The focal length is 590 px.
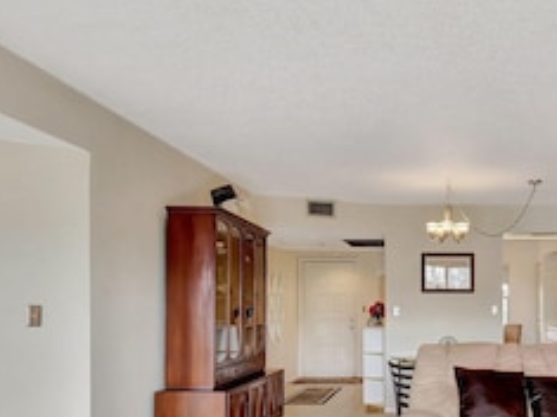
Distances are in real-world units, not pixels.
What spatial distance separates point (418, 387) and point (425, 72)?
196 cm

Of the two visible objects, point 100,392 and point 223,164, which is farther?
point 223,164

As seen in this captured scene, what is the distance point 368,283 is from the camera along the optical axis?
9.18 m

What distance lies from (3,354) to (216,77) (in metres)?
1.83

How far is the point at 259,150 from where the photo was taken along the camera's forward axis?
187 inches

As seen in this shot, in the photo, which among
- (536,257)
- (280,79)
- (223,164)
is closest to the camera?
(280,79)

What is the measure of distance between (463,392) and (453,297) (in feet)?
10.3

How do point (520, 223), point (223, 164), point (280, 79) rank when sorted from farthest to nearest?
point (520, 223)
point (223, 164)
point (280, 79)

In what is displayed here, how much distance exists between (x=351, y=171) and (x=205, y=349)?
1.93 meters

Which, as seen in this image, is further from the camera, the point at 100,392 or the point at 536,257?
the point at 536,257

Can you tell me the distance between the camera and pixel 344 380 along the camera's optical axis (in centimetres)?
894

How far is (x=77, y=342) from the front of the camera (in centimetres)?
368

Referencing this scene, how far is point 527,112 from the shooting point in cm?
336

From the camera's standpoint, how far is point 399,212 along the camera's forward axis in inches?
262

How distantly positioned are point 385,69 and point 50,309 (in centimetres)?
224

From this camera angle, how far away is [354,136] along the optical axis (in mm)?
4144

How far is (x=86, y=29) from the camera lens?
9.76 ft

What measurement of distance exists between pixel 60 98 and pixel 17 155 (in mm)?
399

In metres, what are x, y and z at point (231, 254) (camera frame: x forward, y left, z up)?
(4.80, 0.29, -0.38)

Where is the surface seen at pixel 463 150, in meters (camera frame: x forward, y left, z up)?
(4.26, -1.37, 0.43)

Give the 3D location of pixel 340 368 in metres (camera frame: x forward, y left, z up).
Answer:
(9.09, -0.99, -2.51)

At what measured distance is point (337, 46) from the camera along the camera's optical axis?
9.24 feet

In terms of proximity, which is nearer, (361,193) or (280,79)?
(280,79)
